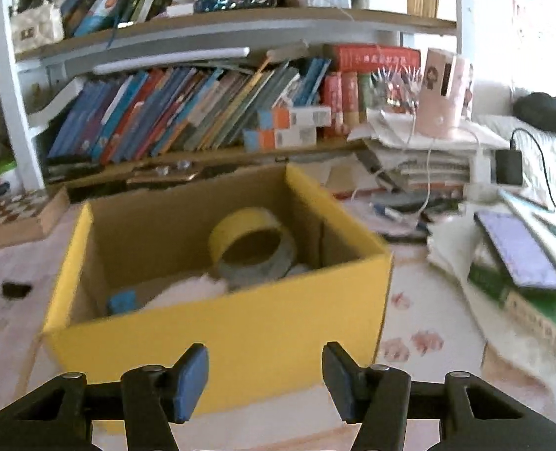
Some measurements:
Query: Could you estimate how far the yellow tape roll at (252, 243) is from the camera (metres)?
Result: 0.394 m
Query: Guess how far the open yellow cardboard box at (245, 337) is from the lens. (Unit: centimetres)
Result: 22.7 cm
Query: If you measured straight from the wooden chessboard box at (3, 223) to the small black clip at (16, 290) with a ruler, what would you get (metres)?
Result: 0.195 m
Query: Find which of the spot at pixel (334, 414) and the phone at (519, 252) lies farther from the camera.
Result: the phone at (519, 252)
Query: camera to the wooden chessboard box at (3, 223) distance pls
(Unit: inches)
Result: 20.0 in
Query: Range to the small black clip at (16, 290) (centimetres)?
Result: 39.3 cm
